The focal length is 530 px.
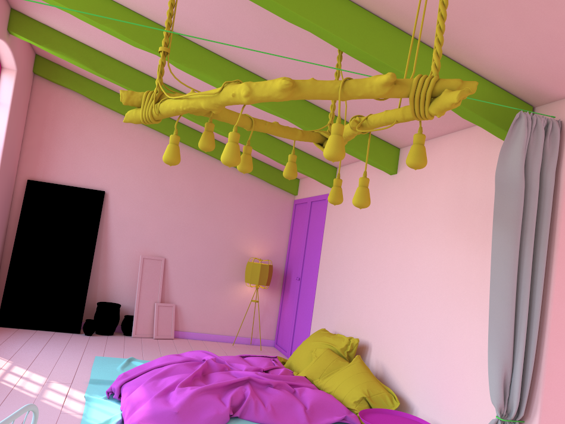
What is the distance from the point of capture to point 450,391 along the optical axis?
4.28 metres

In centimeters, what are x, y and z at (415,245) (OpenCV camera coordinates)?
(129, 33, 517)

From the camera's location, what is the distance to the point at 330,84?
2.45m

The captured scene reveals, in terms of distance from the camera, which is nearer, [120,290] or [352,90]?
[352,90]

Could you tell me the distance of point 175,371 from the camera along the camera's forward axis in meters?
5.02

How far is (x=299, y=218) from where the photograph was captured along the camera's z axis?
8.92 metres

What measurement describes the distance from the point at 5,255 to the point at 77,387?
364 cm

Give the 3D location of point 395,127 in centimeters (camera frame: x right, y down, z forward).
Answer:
(112, -84, 527)

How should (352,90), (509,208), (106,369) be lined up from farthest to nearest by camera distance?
1. (106,369)
2. (509,208)
3. (352,90)

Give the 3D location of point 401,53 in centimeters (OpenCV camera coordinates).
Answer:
(80, -106, 358)

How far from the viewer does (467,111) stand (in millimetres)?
3727

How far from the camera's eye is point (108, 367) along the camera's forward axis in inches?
244

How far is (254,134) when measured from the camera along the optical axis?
722cm

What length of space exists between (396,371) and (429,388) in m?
0.59

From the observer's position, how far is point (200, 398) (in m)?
4.31

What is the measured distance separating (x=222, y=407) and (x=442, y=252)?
231 cm

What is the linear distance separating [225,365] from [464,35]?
3.68m

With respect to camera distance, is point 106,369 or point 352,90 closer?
point 352,90

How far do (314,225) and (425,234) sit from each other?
3.22 metres

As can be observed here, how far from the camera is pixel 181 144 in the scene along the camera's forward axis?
8793mm

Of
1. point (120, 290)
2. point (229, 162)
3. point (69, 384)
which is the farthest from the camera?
point (120, 290)

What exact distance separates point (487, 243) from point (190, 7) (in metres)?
3.13

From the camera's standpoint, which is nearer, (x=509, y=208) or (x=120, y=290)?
(x=509, y=208)
